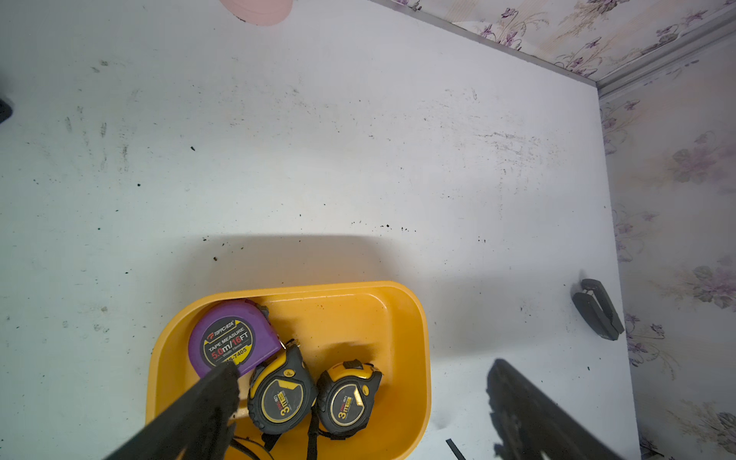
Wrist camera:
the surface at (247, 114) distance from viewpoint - 299 mm
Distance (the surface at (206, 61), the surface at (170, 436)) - 342 mm
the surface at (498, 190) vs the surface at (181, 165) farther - The surface at (498, 190)
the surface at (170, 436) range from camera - 63 mm
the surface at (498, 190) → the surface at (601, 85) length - 461 mm
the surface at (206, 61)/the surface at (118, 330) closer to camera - The surface at (118, 330)
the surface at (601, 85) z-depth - 608 mm
